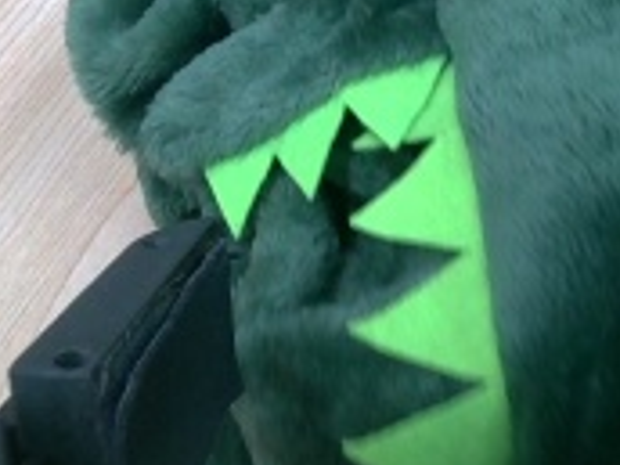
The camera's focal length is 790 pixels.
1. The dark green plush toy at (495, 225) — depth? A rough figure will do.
Somewhere near 10 cm.
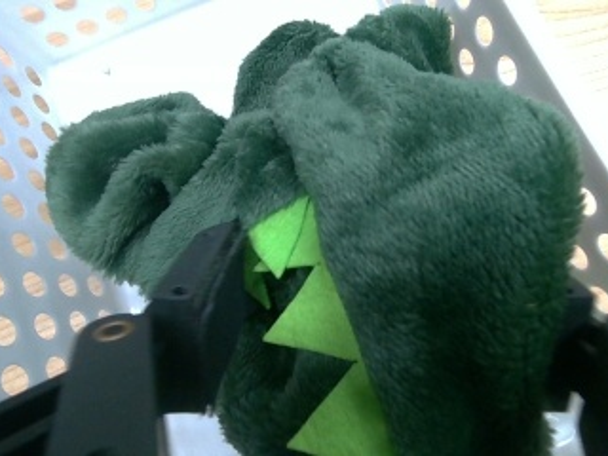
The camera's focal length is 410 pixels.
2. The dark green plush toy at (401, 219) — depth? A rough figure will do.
Somewhere near 7 cm.
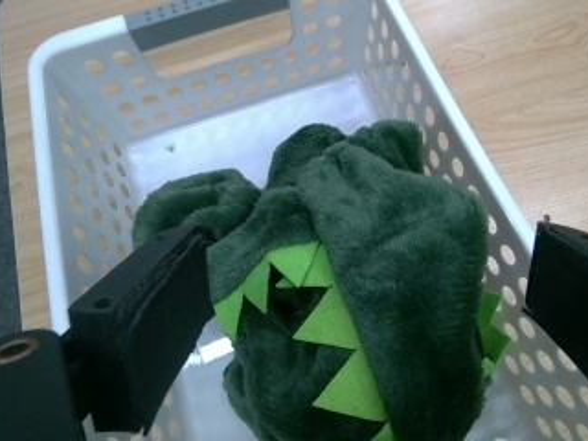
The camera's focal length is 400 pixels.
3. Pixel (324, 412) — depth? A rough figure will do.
Somewhere near 11 cm.
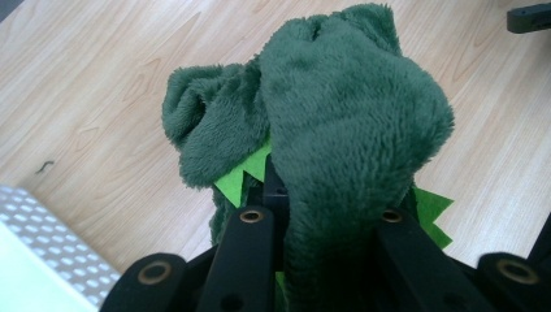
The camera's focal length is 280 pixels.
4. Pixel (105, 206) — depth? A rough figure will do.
Somewhere near 27 cm.
